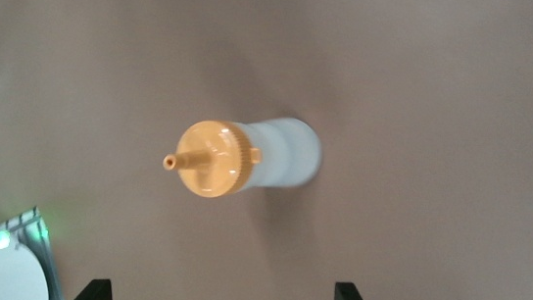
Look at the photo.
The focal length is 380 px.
Width-wise, the orange cap @ 215,159 comes in at 54 mm.
